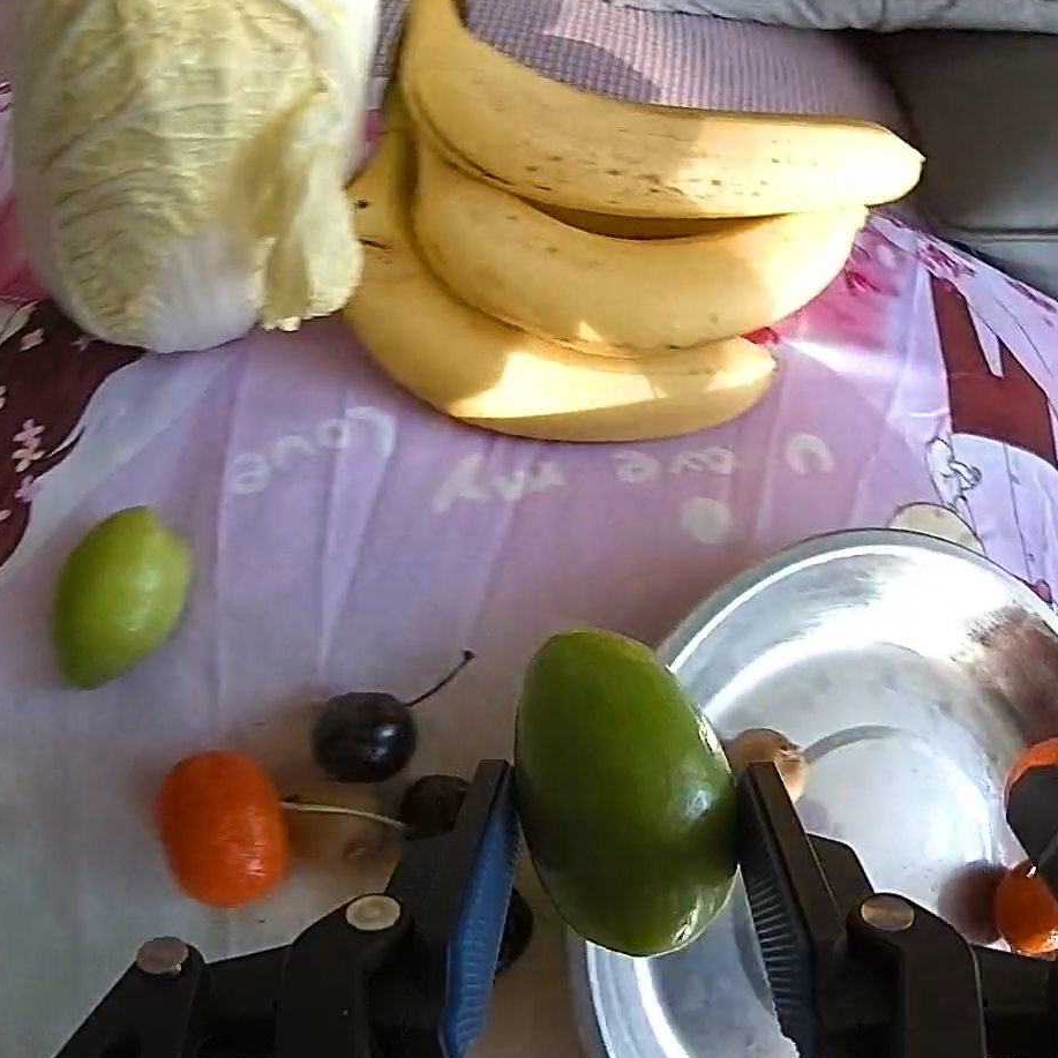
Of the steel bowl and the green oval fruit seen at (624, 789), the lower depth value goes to the green oval fruit.
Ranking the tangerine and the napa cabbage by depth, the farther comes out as the tangerine.
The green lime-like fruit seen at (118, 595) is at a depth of 155mm.
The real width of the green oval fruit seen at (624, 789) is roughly 35mm.
